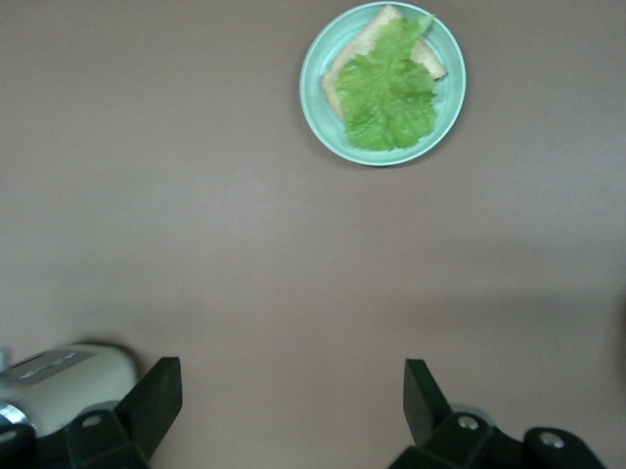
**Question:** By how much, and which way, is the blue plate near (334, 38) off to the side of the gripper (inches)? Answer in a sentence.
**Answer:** The left/right gap between the gripper fingers and the blue plate near (334, 38) measures 1.3 inches right.

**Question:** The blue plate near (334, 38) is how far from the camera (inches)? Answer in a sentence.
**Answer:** The blue plate near (334, 38) lies at roughly 18.7 inches from the camera.

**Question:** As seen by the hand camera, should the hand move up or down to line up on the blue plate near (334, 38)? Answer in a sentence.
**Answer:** In the gripper's camera frame, the direction toward the blue plate near (334, 38) is up.

